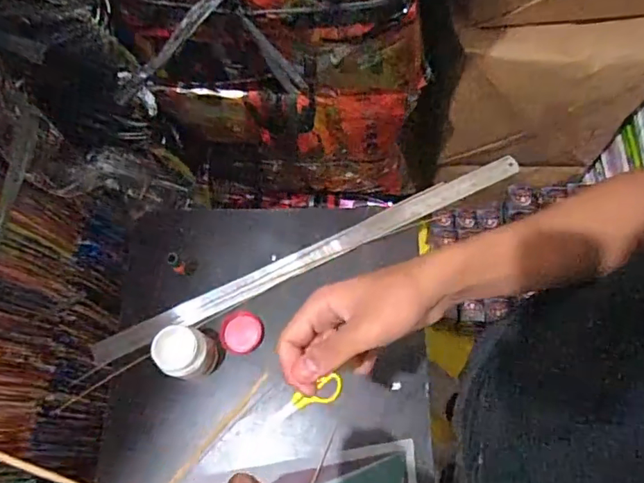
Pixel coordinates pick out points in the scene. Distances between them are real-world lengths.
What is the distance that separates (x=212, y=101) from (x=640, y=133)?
816 millimetres

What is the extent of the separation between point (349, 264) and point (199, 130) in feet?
1.20

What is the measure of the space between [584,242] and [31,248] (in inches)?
24.99

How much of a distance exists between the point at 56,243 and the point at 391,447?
0.52 meters

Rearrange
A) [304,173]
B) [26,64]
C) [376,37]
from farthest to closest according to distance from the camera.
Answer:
[304,173] → [26,64] → [376,37]

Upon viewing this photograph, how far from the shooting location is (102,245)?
819mm

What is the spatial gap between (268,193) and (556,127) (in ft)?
2.02

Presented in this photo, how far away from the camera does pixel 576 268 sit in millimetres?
384

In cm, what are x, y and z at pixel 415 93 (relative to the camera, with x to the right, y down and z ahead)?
(13.9, -22.0, 74.6)

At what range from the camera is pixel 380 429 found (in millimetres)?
614

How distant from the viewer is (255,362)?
656mm

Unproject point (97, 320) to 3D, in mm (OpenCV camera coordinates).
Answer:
(-339, 121, 799)

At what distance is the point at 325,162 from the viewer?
93.5 centimetres

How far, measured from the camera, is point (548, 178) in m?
1.19

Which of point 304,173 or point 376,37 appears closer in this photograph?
point 376,37

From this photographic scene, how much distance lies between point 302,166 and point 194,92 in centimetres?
24.7

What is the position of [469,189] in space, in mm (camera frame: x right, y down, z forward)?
(211, -74, 712)

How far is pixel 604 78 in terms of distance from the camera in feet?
2.84

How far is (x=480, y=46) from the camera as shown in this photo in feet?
2.81

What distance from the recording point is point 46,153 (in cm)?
70.7

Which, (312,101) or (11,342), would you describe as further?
(312,101)

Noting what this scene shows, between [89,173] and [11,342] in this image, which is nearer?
[11,342]

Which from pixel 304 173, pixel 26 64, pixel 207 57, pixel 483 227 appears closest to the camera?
pixel 207 57
